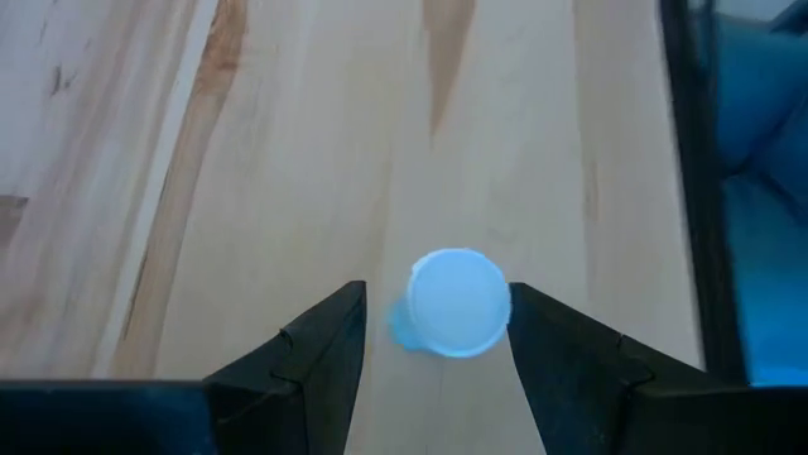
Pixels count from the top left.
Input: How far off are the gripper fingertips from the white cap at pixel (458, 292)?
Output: About 9 mm
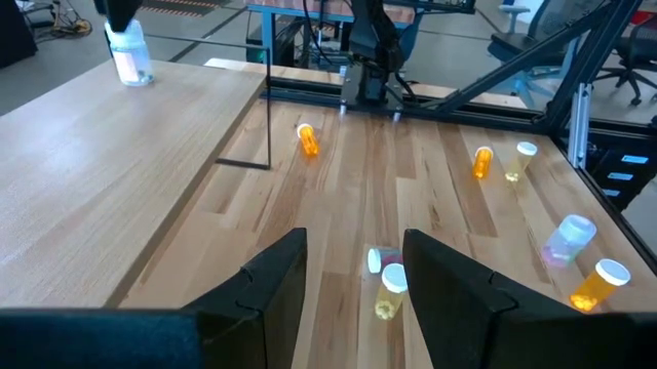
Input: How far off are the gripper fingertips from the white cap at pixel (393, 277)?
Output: About 208 mm
